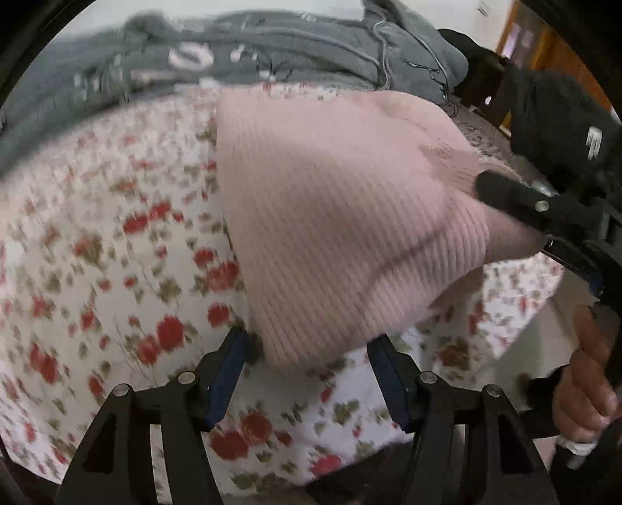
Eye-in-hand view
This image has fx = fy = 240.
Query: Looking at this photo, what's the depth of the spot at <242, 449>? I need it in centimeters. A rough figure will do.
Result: Estimated at 11 cm.
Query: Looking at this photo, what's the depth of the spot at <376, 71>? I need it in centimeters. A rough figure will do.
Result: Estimated at 43 cm.
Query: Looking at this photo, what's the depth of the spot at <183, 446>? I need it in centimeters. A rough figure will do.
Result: Estimated at 4 cm.
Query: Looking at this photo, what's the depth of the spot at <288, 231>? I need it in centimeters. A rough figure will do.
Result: Estimated at 10 cm.
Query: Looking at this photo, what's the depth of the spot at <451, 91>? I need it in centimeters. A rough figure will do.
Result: Estimated at 47 cm.
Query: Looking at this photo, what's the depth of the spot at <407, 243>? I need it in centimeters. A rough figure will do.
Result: Estimated at 9 cm.
